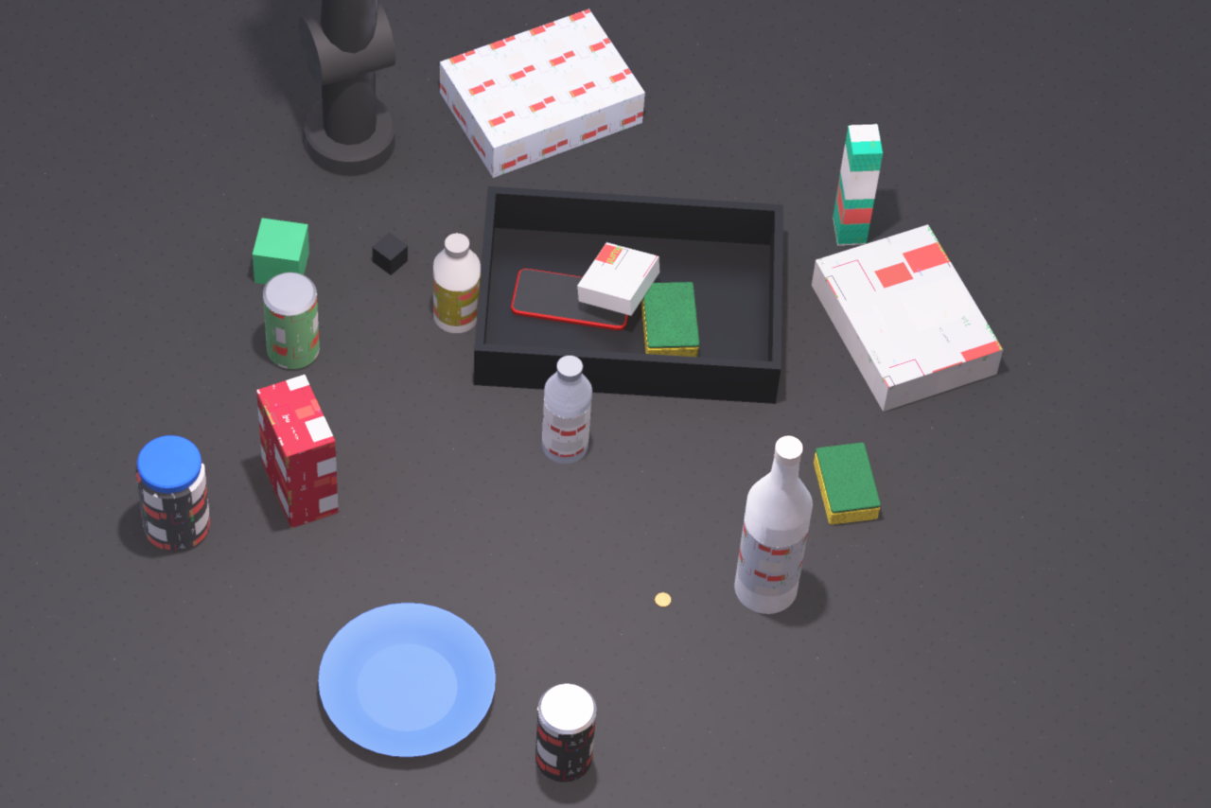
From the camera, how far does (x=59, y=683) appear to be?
12.144 ft

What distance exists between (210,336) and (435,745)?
0.661 m

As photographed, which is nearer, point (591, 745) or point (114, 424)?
point (591, 745)

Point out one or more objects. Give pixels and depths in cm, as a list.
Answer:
- box [619,278]: 399.5 cm
- bottle [567,412]: 381.9 cm

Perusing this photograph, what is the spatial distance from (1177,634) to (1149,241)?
598 mm

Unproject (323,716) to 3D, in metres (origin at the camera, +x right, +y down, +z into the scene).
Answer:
(-0.329, 0.365, 3.692)

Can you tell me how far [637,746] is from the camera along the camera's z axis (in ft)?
12.100

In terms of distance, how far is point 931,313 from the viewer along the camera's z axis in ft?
13.121

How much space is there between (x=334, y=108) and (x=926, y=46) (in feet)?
2.731

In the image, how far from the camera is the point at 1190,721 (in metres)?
3.741

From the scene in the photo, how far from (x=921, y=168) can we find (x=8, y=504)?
4.185ft

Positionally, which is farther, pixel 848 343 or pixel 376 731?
pixel 848 343

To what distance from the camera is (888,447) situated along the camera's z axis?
12.944 ft

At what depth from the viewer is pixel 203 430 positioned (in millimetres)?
3914

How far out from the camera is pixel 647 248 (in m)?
4.104

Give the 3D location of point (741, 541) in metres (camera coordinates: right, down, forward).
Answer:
(0.160, 0.163, 3.738)

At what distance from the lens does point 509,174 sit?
4167mm

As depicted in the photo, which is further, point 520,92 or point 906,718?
point 520,92
